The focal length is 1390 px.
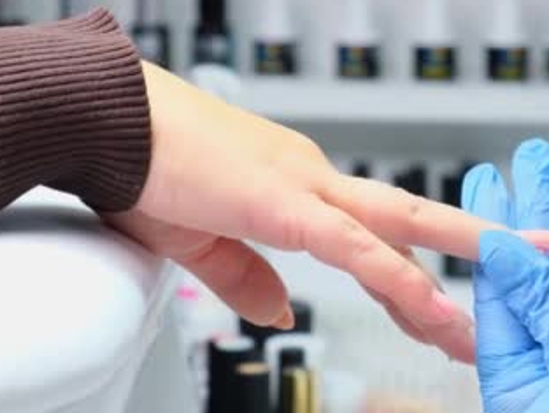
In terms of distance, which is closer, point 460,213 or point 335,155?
point 460,213

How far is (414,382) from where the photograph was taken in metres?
1.13

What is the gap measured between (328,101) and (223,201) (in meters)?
0.95

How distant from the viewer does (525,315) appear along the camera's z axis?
23.3 inches

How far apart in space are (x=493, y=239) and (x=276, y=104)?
92 cm

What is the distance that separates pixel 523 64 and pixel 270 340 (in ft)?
1.86

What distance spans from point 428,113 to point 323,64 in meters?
0.17

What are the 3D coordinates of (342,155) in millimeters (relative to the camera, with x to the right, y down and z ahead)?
(78, -58, 1578)

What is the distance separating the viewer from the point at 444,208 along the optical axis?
582 millimetres

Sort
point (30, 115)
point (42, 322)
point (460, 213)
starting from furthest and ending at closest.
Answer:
point (460, 213), point (30, 115), point (42, 322)

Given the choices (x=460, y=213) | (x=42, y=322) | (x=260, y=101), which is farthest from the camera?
(x=260, y=101)

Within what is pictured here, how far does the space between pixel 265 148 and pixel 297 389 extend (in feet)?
1.55

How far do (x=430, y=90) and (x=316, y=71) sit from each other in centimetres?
17

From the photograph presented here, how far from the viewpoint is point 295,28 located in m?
1.56

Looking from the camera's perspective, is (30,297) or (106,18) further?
(106,18)

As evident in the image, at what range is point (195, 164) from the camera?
1.74 feet

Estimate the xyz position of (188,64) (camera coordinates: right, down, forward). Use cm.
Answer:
(-10, -16, 157)

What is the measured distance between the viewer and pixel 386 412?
1074 mm

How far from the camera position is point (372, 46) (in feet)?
4.93

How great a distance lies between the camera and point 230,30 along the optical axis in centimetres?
150

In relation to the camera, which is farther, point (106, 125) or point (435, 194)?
point (435, 194)

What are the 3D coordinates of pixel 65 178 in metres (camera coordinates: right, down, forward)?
(-0.08, -0.01, 0.52)

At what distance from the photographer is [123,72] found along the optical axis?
1.70 feet
